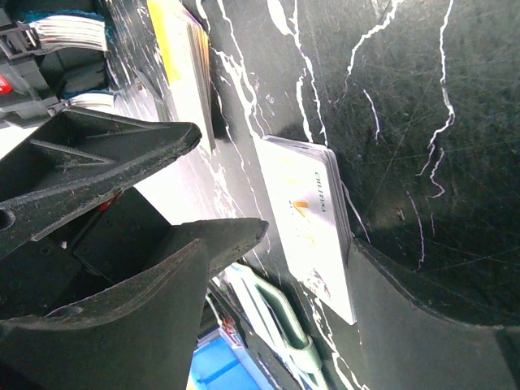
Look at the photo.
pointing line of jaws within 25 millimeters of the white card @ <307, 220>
Yep
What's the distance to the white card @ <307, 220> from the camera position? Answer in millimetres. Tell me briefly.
The distance between the lens and the white card @ <307, 220> is 161 millimeters.
